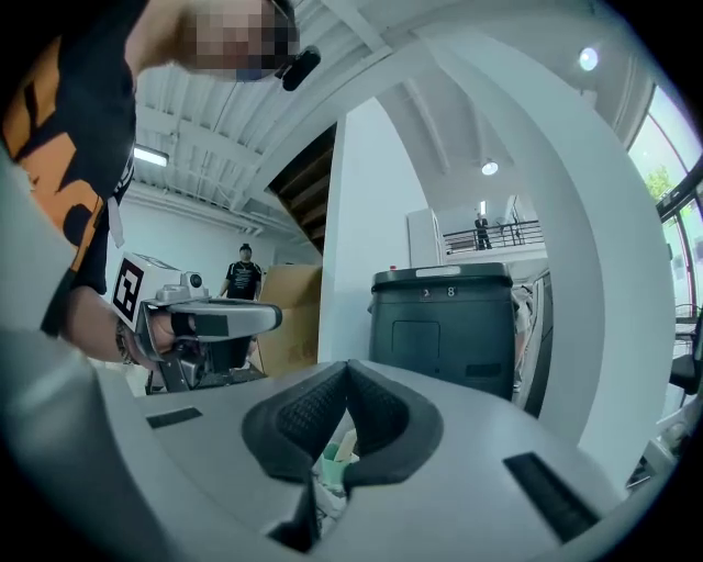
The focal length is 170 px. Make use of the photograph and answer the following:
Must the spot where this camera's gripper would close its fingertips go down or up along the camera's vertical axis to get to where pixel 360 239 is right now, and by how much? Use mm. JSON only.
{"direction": "up", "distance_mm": 264}

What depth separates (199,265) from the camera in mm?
2256

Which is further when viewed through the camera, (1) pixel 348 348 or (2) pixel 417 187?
(2) pixel 417 187

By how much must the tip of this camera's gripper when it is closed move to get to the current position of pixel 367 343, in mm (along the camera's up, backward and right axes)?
(-298, -753, 94)

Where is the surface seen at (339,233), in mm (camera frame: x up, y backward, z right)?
(214, -776, -54)

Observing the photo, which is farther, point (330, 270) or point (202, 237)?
point (202, 237)

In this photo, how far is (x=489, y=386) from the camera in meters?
0.362

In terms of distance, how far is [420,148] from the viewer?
252.4cm

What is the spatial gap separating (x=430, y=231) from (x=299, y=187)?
1586 millimetres

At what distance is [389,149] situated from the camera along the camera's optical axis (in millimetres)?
1494

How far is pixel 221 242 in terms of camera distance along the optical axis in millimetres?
2553

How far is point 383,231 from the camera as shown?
113.3 centimetres

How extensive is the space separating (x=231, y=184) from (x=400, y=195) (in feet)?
7.591

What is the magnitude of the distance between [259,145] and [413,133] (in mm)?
2462

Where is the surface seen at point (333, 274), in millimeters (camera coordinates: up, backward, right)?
(14, -740, -81)

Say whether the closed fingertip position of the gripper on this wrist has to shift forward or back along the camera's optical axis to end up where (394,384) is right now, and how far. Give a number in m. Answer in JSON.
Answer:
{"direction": "back", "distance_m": 0.029}

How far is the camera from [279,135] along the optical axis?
1125 millimetres

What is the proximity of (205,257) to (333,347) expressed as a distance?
9.970ft

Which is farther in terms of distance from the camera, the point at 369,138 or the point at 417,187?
the point at 417,187

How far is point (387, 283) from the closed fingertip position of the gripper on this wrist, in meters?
0.485

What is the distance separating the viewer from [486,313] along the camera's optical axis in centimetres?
41.2

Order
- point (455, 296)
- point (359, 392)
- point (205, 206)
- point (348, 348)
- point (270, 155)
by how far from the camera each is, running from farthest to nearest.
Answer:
1. point (205, 206)
2. point (270, 155)
3. point (348, 348)
4. point (455, 296)
5. point (359, 392)

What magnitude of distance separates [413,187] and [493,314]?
208.7 cm

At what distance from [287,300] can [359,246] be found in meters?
0.464

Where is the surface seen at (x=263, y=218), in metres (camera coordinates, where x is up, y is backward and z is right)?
(1.012, -2.562, -1.508)

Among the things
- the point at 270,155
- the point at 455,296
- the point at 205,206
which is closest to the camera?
the point at 455,296

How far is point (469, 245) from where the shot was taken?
12.744 feet
